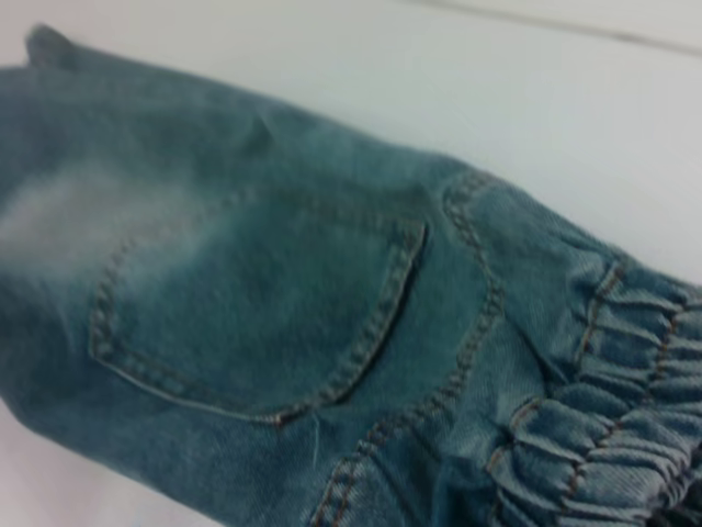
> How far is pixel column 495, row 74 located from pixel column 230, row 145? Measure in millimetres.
141mm
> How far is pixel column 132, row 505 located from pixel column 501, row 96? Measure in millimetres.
255mm
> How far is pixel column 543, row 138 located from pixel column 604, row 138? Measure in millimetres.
27mm
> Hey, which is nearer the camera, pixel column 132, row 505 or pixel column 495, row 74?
pixel column 132, row 505
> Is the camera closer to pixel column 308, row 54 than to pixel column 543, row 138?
no
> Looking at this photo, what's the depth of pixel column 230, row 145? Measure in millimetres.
336mm
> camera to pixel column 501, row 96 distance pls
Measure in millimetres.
336mm
